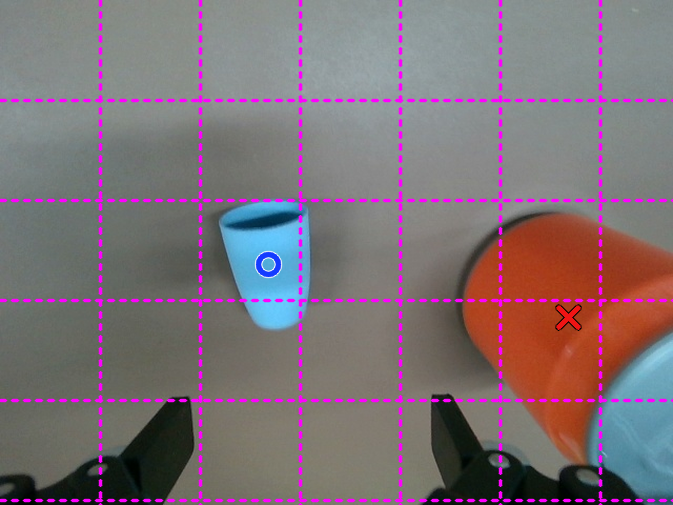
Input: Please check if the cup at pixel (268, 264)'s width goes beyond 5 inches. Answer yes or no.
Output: No
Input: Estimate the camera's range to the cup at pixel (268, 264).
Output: It's 13.3 inches away.
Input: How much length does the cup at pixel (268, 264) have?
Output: Around 4.7 inches long.
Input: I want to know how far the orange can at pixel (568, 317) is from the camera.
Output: Estimated at 11.6 inches.
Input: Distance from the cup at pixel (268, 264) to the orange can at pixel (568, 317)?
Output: 9.2 inches
